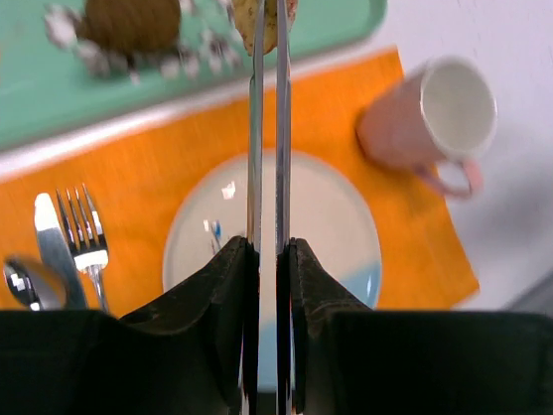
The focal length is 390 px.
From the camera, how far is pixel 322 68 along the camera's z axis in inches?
15.37

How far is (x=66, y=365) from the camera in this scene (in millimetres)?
31

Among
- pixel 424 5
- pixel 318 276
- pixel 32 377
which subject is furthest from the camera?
pixel 424 5

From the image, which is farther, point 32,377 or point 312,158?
point 312,158

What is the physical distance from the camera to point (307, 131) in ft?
1.238

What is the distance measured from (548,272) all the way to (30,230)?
0.576 metres

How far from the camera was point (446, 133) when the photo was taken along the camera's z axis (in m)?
0.332

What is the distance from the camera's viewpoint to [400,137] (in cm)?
33.2

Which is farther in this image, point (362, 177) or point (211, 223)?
point (362, 177)

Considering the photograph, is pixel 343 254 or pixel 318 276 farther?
pixel 343 254

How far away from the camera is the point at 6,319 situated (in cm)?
3.4

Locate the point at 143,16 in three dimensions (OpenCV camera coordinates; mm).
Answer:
(-95, -137, 277)

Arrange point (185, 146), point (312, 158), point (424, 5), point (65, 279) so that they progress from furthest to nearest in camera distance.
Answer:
point (424, 5) > point (312, 158) > point (185, 146) > point (65, 279)

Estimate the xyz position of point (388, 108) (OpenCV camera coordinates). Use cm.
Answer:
(9.9, -8.7, 34.0)

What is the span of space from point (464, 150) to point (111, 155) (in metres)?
0.289

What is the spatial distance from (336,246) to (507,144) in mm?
282

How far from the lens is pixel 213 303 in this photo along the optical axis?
0.083 meters

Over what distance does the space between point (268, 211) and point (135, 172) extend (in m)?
0.118

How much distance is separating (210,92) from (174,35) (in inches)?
2.42

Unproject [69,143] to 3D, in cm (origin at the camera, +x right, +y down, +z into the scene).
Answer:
(-16.2, -5.0, 30.7)

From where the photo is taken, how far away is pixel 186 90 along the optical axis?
341mm

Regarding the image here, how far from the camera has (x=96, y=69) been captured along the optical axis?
31.6 cm

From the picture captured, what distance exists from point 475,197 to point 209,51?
0.339m
